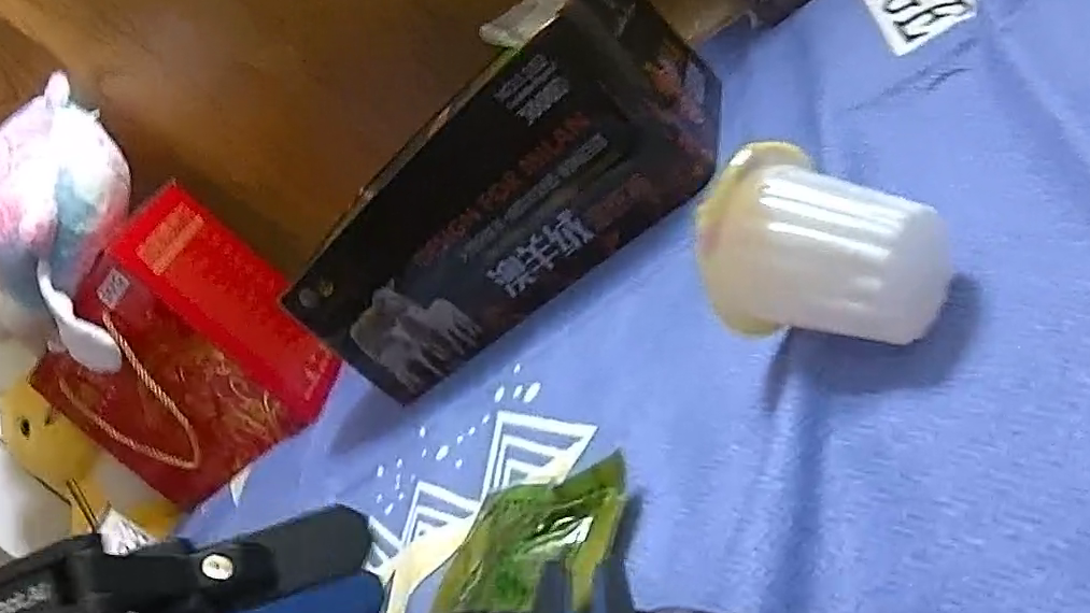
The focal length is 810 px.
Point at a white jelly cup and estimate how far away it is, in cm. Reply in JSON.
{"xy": [832, 259], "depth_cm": 15.7}
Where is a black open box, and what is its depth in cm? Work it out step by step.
Pixel: (531, 227)
Endpoints: (434, 119), (585, 276)
Span in the image = sqrt((585 - 434)^2 + (276 - 119)^2) = 218 px
Physical span ≈ 8.9 cm
Distance from the camera = focal length * physical span / span in the image = 810 * 8.9 / 218 = 33.1 cm
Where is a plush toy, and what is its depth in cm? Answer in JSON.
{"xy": [46, 205], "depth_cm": 45.4}
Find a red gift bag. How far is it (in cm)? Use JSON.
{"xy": [186, 334], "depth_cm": 51.6}
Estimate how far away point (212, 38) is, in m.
0.491
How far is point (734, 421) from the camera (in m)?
0.193
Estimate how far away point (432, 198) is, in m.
0.319
